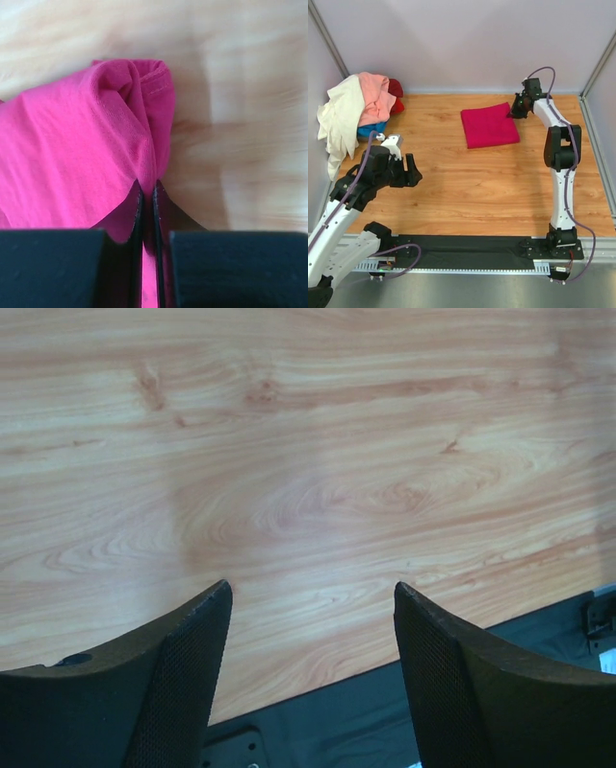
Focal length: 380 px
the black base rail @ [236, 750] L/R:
Left.
